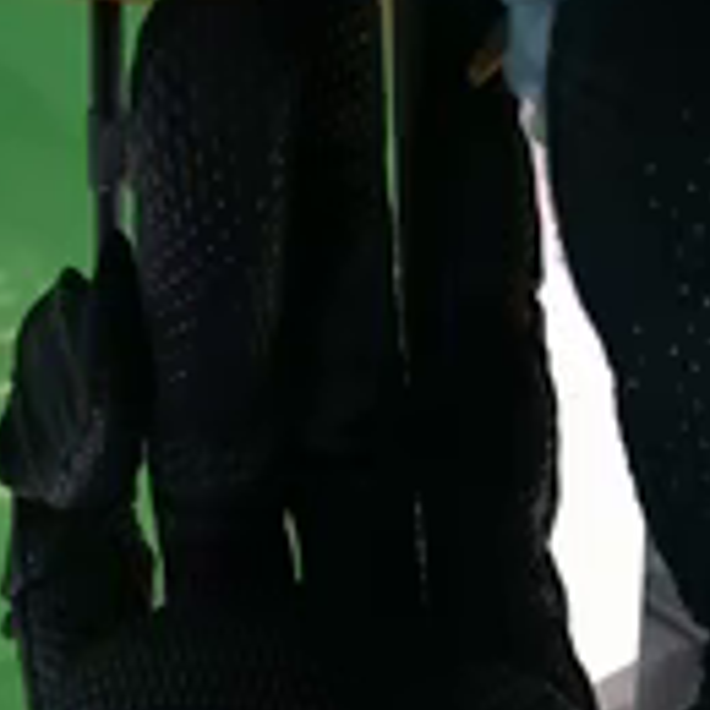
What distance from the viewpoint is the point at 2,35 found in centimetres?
105.5

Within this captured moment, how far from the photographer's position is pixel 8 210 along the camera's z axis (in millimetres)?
1097

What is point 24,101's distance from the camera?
1087mm

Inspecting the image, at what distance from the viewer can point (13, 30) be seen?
1062 millimetres
